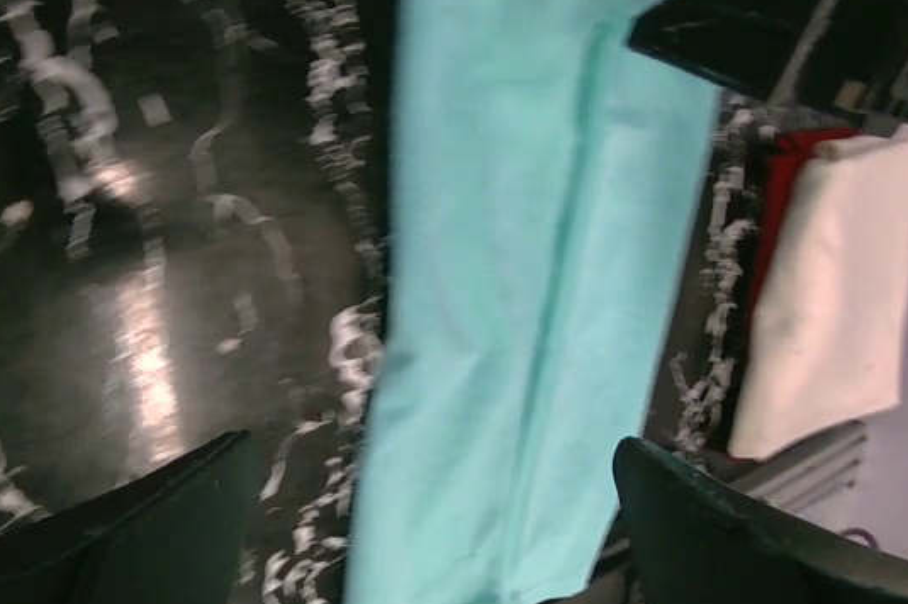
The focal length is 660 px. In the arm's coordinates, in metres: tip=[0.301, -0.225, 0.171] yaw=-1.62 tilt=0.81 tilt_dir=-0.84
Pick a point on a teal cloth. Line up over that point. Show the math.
Teal cloth: pixel (552, 146)
Where the gripper would land: (206, 305)
Gap right in the picture ~ 0.181 m
Gap up in the picture ~ 0.063 m
Picture right, in the arm's axes = (cos(yaw), sin(yaw)) = (cos(-1.62), sin(-1.62)) = (-0.049, -0.999)
Picture up, in the arm's axes = (-sin(yaw), cos(yaw)) = (0.999, -0.049)
Move = gap right * picture right + gap up * picture up = 0.181 * (-0.049, -0.999) + 0.063 * (0.999, -0.049) = (0.054, -0.184) m
Target = tip + move = (0.301, -0.225) + (0.054, -0.184) = (0.355, -0.409) m
Length of the move = sqrt(0.054**2 + (-0.184)**2) = 0.192 m
Lined up before the move (within 0.02 m)? 0.192 >= 0.02, so no
